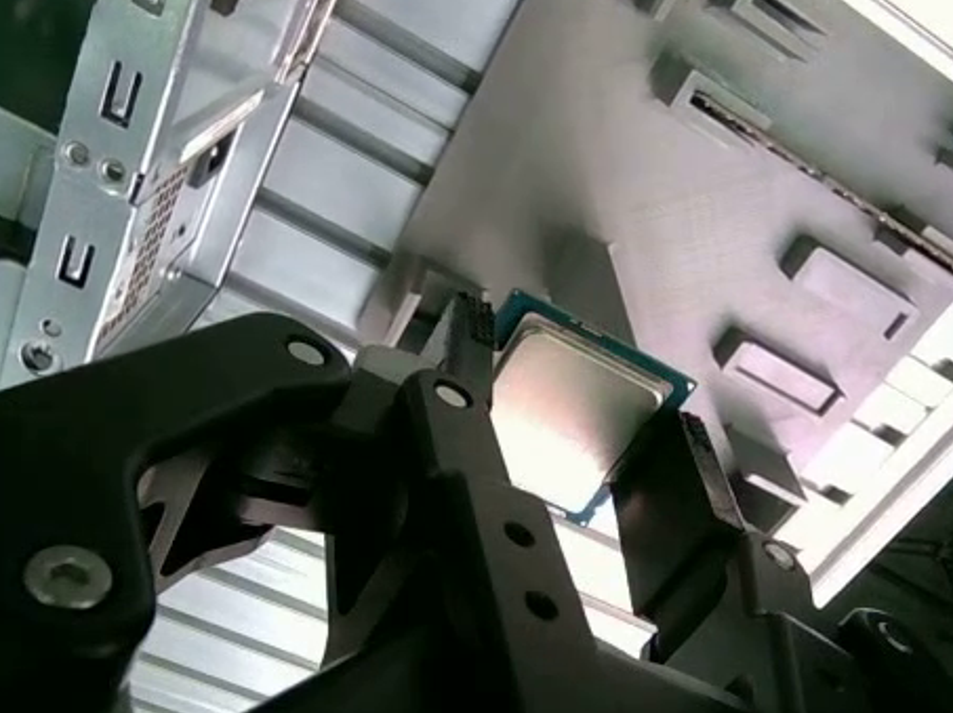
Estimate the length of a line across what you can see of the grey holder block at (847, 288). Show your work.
Actual span ≈ 6.1 cm
Endpoints: (788, 250), (906, 327)
Apparent span = √((906 - 788)² + (327 - 250)²) = 141 px
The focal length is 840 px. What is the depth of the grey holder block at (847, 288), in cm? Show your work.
Depth = focal length · actual span / apparent span = 840 · 6.1 / 141 = 36.3 cm
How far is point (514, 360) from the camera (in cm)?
14.3
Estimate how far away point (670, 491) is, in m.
0.142
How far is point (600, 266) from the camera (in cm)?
32.5
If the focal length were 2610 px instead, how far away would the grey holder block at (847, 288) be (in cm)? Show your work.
Depth = focal length · actual span / apparent span = 2610 · 6.1 / 141 = 112.9 cm
